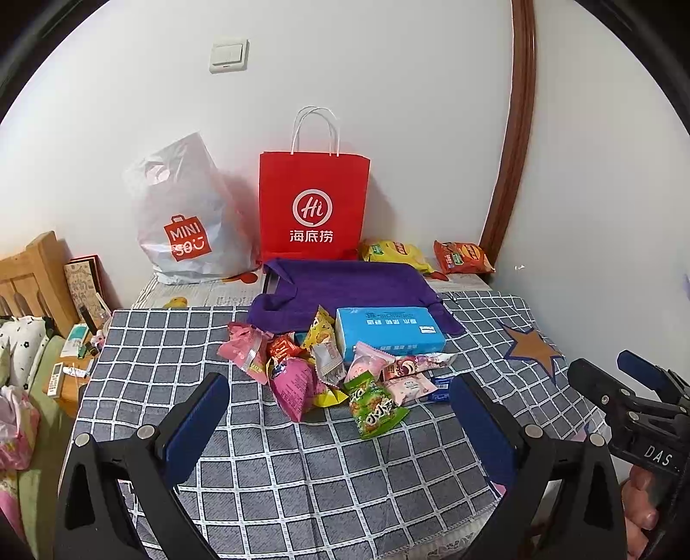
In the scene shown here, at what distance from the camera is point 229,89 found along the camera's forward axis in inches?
16.59

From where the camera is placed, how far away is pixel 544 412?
31.1 cm

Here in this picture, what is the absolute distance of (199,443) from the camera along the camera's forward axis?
0.240 feet

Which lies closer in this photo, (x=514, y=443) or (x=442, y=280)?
(x=514, y=443)

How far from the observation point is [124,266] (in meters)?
0.613

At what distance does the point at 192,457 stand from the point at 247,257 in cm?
55.5

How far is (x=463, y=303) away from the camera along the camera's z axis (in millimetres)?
565

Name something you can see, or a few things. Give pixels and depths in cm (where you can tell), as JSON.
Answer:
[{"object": "red paper bag", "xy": [313, 207], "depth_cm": 54.1}, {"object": "white plastic bag", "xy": [186, 216], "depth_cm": 44.0}, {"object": "blue tissue box", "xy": [388, 332], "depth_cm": 37.5}, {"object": "wooden headboard", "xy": [30, 276]}, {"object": "green packet", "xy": [375, 405], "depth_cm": 30.1}, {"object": "purple cloth-covered tray", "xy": [345, 284], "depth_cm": 57.7}]

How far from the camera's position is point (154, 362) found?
334 mm

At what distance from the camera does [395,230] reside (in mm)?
726

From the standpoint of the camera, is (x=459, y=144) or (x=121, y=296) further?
(x=121, y=296)

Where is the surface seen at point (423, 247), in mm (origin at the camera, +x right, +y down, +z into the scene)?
(256, -158, 776)

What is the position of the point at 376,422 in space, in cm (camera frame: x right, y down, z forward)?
(4.3, 14.5, 28.8)

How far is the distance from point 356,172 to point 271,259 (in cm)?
26.3

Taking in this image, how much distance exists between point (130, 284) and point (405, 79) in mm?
979

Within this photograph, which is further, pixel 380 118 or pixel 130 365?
pixel 380 118

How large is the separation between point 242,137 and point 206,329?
43.6cm

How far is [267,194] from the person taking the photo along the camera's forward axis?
50.6 cm
